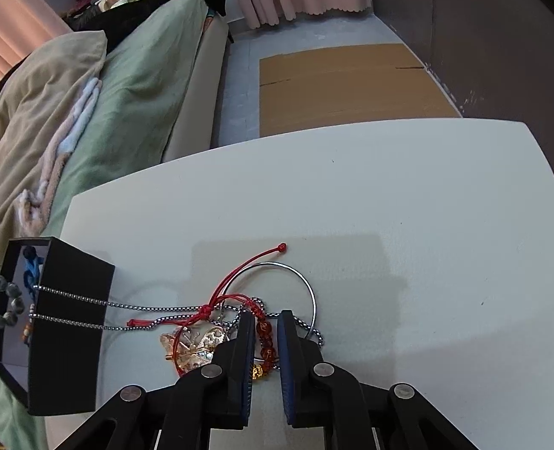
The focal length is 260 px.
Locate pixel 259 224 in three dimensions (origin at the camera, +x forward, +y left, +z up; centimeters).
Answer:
(15.0, 1.0, 0.0)

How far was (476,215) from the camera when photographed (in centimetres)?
11.8

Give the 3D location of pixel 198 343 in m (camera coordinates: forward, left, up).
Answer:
(0.124, 0.041, -0.062)

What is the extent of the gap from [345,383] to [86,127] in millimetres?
457

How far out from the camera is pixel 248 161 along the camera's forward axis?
0.565ft

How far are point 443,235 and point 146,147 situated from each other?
44.7cm

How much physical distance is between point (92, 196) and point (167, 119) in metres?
0.33

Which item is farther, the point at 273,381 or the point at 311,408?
the point at 273,381

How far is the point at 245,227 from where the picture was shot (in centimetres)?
15.1

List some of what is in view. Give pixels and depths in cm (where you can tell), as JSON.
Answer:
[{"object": "red bead bracelet", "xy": [266, 339]}, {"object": "white table", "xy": [387, 199], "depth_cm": 13.6}, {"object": "black box", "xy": [64, 327], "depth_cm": 11.3}, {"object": "green sheet", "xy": [140, 80], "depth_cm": 39.5}, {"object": "gold butterfly ornament", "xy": [196, 346], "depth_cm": 12.4}, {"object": "red cord", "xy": [282, 247]}]

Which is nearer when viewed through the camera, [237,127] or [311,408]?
[311,408]

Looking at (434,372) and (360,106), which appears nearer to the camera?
(434,372)

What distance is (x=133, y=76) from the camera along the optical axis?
37.9 centimetres

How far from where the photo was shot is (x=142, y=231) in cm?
17.2

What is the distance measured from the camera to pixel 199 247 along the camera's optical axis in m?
0.15

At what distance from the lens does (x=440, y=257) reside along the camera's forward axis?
116 mm

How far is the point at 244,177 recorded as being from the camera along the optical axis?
0.17 metres
